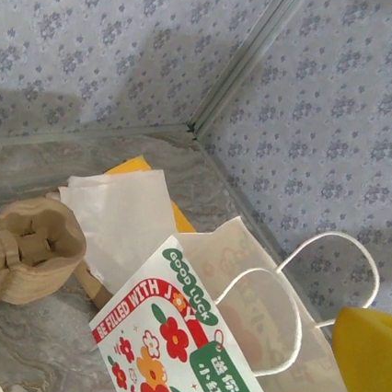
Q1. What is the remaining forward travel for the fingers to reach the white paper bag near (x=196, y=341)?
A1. 19 cm along the approach axis.

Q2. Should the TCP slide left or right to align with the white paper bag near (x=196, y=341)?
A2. Right for the white paper bag near (x=196, y=341).

